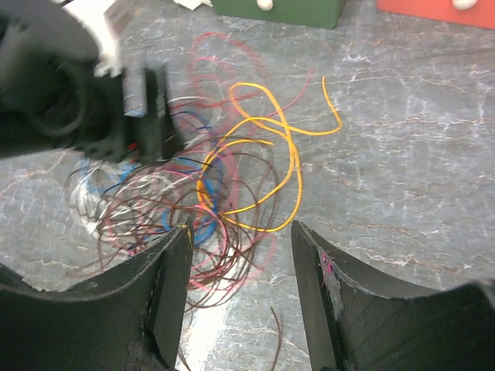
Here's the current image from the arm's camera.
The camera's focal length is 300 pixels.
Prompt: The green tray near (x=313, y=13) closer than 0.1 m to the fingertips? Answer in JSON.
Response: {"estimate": false}

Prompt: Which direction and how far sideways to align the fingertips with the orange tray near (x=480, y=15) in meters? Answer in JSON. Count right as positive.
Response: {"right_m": 0.262}

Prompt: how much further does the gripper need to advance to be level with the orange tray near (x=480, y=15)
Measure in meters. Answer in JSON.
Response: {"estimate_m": 0.275}

